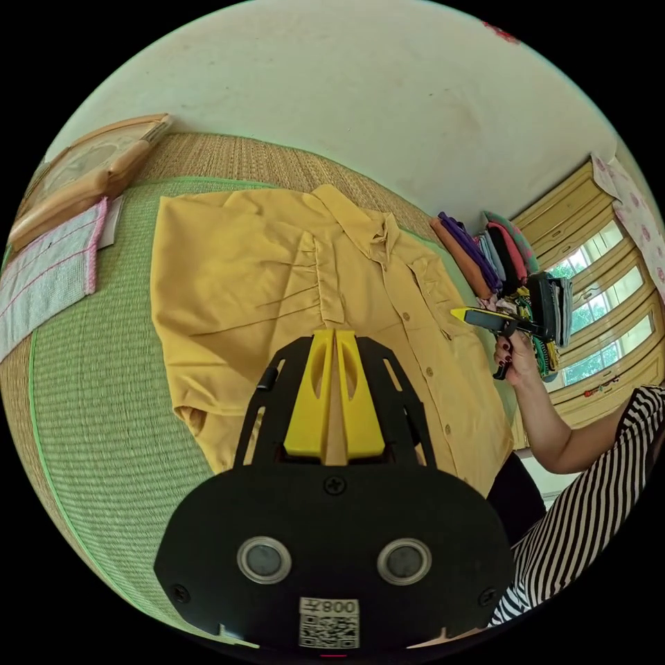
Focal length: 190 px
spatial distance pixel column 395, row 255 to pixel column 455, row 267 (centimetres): 52.9
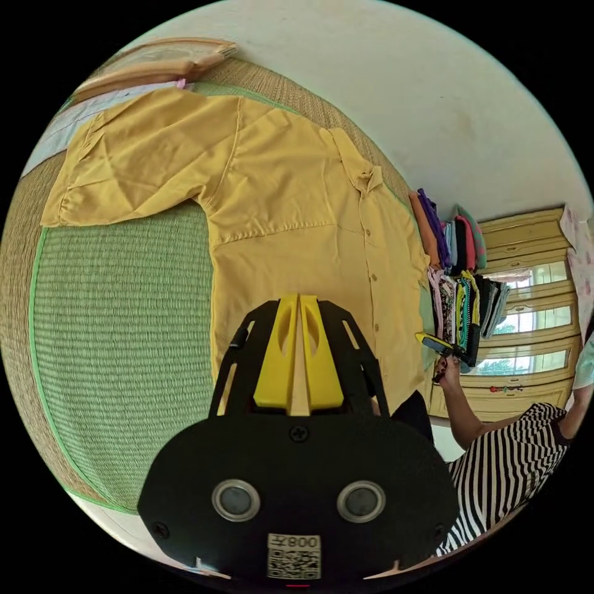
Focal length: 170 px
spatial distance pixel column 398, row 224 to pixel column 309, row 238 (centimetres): 47.3
